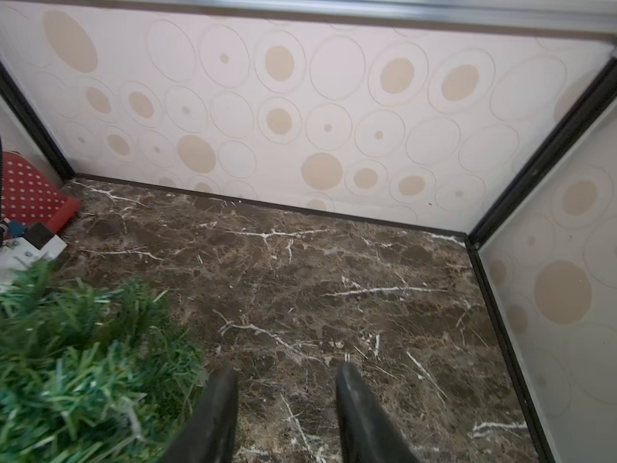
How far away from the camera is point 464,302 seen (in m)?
0.577

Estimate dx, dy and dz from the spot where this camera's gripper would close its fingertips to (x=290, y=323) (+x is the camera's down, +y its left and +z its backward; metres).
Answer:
(0.118, 0.029, -0.410)

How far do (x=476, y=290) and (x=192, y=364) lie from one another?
59.8 cm

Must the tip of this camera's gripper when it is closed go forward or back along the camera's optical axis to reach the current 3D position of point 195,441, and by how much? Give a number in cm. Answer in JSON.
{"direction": "back", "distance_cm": 3.6}

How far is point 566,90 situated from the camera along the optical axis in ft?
1.605

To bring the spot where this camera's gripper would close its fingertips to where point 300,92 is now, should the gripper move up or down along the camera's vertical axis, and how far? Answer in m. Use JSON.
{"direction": "up", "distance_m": 0.319}

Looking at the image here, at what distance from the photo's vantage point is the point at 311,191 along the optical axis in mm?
710

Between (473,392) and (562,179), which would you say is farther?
(562,179)

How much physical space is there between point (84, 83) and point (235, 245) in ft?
1.635

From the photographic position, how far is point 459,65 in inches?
18.80

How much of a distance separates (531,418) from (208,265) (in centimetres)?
65.1

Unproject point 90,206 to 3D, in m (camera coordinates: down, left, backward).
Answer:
(-0.061, 0.579, -0.639)

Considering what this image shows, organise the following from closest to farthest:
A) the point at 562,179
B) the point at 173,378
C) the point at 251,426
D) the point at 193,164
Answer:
the point at 173,378
the point at 251,426
the point at 562,179
the point at 193,164

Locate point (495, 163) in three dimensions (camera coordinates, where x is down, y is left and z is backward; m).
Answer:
(-0.137, -0.401, -0.597)

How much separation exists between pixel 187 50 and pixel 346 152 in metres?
0.388

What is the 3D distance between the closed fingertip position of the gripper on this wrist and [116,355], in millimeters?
128

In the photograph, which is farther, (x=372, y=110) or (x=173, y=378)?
(x=372, y=110)

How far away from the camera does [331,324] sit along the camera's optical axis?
515 millimetres

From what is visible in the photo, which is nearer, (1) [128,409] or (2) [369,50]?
(1) [128,409]

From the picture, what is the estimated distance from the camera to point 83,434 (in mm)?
139

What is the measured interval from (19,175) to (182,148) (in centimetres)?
33.3

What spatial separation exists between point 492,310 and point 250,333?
1.681 ft

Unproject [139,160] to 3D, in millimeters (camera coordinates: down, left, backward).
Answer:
(-188, 484, -696)

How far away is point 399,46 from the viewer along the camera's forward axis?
0.465m

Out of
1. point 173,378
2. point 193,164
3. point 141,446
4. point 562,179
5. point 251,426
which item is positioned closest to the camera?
point 141,446

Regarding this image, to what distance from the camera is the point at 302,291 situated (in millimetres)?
553

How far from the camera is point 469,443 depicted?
420 millimetres
